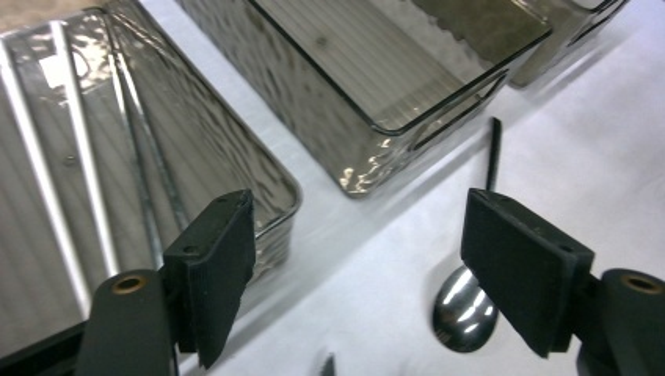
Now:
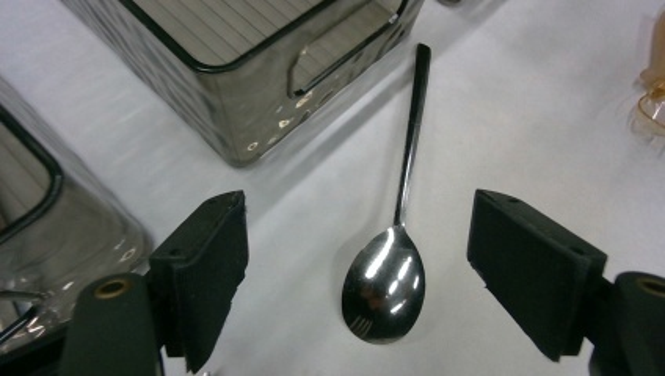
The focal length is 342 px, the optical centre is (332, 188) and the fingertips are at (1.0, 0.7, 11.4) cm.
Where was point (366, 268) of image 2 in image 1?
[451, 291]
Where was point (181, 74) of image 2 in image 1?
[349, 130]
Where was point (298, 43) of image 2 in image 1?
[439, 114]
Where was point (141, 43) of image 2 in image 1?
[318, 103]
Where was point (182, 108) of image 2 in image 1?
[322, 150]
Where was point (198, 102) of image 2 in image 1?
[353, 150]
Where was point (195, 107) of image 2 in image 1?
[343, 152]
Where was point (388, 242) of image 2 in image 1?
[465, 274]
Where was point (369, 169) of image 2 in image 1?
[452, 213]
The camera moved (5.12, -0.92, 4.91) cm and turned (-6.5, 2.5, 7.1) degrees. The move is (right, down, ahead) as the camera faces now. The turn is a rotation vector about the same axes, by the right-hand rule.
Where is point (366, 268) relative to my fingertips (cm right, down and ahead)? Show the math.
Match in image 1: (451, 291)
Lens distortion: small
Without the rotation = (451, 291) rotated by (6.5, -2.5, -7.1) degrees = (441, 235)
Shift in x = 441 - 366 = 75 px
Pixels from centre = 441 - 332 = 109 px
Depth = (focal length * move right - pixels from centre * move ahead) / shift = (342 * 5.12 - 109 * 4.91) / 75 = (1751.04 - 535.19) / 75 = 1215.85 / 75 = 16.2 cm
Right of the camera = (x - centre x) * depth / focal length = (366 - 332) * 16.2 / 342 = 1.6 cm
Down from the camera = (y - centre y) * depth / focal length = (268 - 188) * 16.2 / 342 = 3.8 cm
Offset = (right, down, depth) - fingertips = (1.6, 3.8, 16.2) - (1.0, 0.7, 11.4) = (0.6, 3.1, 4.8) cm
Is that point where the fingertips would close? no
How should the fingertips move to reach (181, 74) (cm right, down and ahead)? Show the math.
Match in image 1: (349, 130)
Lens distortion: small
Without the rotation = (349, 130) rotated by (6.5, -2.5, -7.1) degrees = (324, 88)
Shift in x = 324 - 181 = 143 px
Pixels from centre = 324 - 332 = -8 px
Depth = (focal length * move right - pixels from centre * move ahead) / shift = (342 * 5.12 - (-8) * 4.91) / 143 = (1751.04 - (-39.28)) / 143 = 1790.32 / 143 = 12.5 cm
Right of the camera = (x - centre x) * depth / focal length = (181 - 332) * 12.5 / 342 = -5.5 cm
Down from the camera = (y - centre y) * depth / focal length = (74 - 188) * 12.5 / 342 = -4.2 cm
Offset = (right, down, depth) - fingertips = (-5.5, -4.2, 12.5) - (1.0, 0.7, 11.4) = (-6.5, -4.9, 1.1) cm
Is that point where the fingertips would close? no
